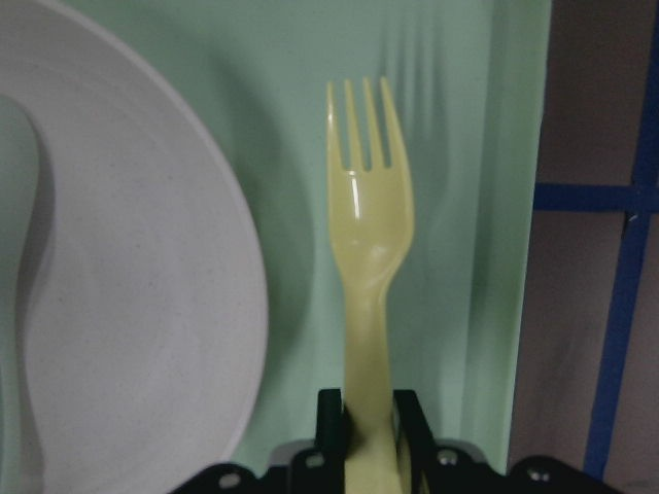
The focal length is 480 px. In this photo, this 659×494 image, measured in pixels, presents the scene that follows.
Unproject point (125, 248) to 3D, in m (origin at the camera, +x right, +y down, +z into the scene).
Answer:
(-0.073, 0.000, 0.170)

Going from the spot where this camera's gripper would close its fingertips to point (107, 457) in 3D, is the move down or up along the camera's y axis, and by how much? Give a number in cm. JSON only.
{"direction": "down", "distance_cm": 2.4}

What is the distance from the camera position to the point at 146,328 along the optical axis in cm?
17.7

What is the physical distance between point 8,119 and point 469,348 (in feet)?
0.590

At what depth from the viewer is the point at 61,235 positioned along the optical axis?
168mm

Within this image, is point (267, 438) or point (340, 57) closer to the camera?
point (340, 57)

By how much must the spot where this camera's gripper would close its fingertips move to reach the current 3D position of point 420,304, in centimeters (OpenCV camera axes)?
(2.2, -3.6, 2.2)

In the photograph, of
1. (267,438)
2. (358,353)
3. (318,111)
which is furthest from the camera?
(267,438)

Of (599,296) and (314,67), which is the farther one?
(599,296)

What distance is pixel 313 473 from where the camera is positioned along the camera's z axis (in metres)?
0.108

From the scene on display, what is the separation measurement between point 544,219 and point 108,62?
0.158 m

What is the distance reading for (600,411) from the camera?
196 mm

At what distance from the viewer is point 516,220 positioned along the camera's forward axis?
6.91 inches

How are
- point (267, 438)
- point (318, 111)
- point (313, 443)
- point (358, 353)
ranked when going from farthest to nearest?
point (267, 438)
point (318, 111)
point (358, 353)
point (313, 443)

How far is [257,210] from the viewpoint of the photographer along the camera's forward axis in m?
0.174

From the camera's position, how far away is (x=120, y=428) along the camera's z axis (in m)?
0.184

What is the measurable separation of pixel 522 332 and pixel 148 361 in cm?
14.5

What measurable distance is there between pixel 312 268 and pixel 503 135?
84 millimetres

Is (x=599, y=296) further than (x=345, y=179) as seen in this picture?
Yes

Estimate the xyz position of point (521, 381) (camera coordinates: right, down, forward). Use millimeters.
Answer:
(77, 53, 192)

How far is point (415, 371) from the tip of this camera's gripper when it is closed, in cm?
3.6

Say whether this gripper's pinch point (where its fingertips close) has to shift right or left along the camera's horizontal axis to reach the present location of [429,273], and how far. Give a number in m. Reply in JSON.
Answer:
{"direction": "right", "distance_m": 0.025}

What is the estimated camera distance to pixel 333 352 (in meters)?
0.184

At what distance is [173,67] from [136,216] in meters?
0.053

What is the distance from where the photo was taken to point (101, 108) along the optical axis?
156mm

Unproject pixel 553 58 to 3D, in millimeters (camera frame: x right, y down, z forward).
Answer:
(79, -68, 169)

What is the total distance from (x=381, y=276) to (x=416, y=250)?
0.035 meters
